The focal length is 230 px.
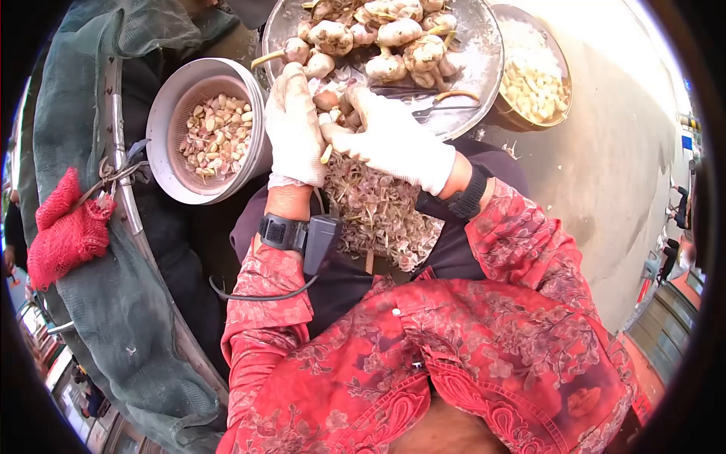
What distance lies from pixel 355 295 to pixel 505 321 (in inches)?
10.52

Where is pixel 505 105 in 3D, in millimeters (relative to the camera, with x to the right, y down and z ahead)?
(284, -212, 340)

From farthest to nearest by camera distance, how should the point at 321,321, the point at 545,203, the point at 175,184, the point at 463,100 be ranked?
the point at 545,203 → the point at 175,184 → the point at 321,321 → the point at 463,100

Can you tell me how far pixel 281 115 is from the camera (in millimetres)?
213

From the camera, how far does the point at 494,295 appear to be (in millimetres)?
216

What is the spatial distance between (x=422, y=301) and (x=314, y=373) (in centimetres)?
15.6

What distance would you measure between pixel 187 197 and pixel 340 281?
369 mm

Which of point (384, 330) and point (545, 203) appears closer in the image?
point (384, 330)

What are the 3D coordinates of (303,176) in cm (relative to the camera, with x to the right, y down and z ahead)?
(-5.5, -4.1, 23.3)

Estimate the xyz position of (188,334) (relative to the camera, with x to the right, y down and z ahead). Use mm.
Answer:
(-326, 228, 318)

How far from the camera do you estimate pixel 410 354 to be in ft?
0.678

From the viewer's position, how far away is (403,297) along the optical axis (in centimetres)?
28.3

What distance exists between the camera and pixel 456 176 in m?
0.205

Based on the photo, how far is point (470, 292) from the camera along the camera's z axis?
0.846 feet

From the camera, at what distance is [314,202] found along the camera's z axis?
0.668 meters

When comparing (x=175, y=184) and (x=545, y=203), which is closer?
(x=175, y=184)

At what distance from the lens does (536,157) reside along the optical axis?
73.3 centimetres

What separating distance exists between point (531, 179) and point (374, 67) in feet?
2.769

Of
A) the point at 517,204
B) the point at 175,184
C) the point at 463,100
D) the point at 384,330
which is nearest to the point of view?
the point at 517,204

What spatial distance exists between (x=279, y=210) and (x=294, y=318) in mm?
133

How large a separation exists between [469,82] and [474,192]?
23.8 centimetres

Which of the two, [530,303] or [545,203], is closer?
[530,303]

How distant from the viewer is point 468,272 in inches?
14.05
